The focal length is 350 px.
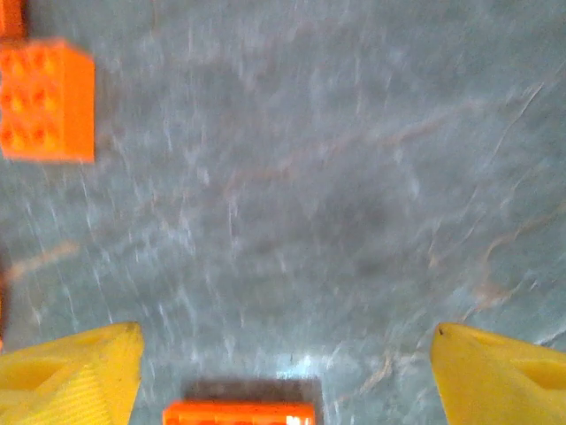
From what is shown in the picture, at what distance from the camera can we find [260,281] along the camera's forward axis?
151mm

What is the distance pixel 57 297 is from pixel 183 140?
0.10m

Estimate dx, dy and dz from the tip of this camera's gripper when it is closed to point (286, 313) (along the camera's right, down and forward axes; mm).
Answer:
(0, 10, 55)

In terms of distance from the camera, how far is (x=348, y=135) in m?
0.14

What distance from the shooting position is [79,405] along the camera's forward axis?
0.217 ft

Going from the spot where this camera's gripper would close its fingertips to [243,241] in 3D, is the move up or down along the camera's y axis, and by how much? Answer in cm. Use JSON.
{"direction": "up", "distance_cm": 2.1}

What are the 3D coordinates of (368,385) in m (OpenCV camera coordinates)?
(0.034, 0.073, 0.143)

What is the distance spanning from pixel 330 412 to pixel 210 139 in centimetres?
12.9

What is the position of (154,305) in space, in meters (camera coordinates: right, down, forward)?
(-0.061, 0.044, 0.160)

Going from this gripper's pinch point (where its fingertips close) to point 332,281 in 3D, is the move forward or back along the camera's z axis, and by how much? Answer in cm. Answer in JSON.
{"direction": "forward", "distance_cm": 5.2}

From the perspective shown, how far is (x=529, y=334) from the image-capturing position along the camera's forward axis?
0.13 m

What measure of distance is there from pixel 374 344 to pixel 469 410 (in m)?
0.07

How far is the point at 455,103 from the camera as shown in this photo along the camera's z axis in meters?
0.14

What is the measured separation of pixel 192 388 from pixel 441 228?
0.425 ft

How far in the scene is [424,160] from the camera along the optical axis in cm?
13.9

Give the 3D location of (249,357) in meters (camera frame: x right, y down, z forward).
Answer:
(-0.016, 0.065, 0.152)

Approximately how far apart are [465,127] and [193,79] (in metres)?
0.12

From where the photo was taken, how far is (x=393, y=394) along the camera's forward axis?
0.14m

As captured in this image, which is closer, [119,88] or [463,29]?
[463,29]

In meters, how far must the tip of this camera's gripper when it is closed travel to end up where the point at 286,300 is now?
0.06

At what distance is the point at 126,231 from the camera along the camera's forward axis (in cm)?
16.2

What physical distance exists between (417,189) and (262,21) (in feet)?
0.32

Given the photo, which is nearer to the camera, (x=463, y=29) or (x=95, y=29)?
(x=463, y=29)

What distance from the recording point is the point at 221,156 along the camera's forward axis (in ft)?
0.50
